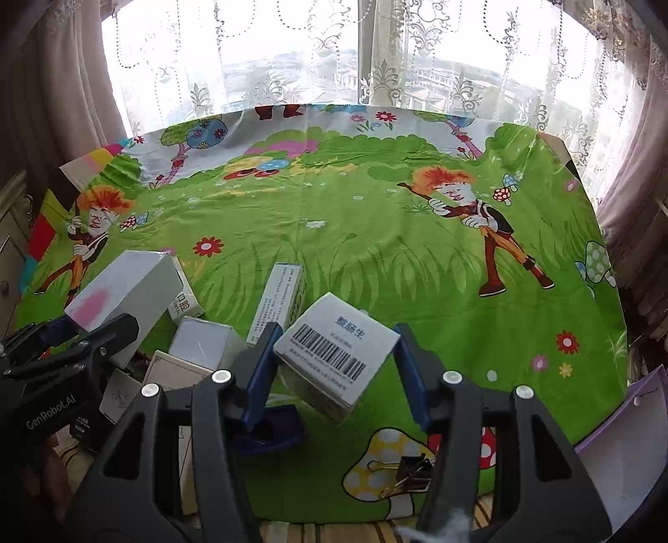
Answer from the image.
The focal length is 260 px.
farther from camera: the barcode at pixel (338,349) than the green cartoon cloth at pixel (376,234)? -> no
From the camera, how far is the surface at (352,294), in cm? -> 22.0cm
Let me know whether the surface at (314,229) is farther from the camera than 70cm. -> no
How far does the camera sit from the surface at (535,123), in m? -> 0.451m
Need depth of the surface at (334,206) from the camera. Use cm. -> 31.0cm
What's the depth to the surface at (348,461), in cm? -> 12.8cm
